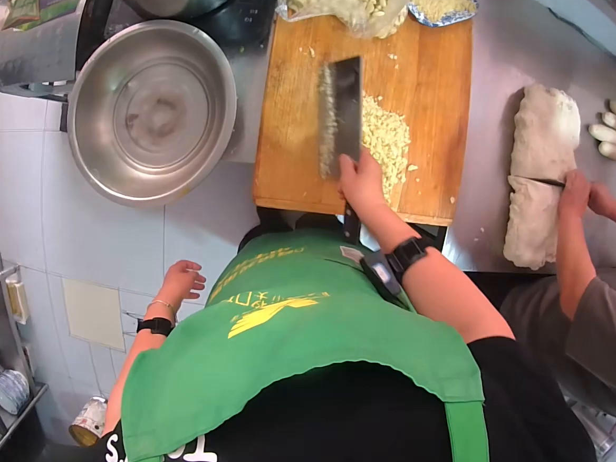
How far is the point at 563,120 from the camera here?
1.948 ft

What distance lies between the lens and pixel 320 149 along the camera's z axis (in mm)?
593

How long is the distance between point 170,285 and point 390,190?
1.533 feet

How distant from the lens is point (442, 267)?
16.18 inches

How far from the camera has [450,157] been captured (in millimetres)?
630

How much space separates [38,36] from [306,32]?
0.675 m

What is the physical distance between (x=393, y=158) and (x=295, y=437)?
0.553 meters

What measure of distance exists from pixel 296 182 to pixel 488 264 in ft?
1.755

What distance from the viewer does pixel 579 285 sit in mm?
436

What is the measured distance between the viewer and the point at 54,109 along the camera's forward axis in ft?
3.894

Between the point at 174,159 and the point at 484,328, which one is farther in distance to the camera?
the point at 174,159

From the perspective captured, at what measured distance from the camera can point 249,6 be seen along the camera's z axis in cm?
50.5

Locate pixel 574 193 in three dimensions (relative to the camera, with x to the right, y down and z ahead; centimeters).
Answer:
(64.4, -8.2, 58.6)

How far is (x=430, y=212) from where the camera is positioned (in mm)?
654

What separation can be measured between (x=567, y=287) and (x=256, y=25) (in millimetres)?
773

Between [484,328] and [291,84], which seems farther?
[291,84]

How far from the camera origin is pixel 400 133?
60.0cm

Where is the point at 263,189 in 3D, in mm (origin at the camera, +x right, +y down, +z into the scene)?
(-86, -79, 620)

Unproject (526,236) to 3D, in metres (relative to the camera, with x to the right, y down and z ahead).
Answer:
(0.526, 0.019, 0.654)

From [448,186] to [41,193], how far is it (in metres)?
1.824
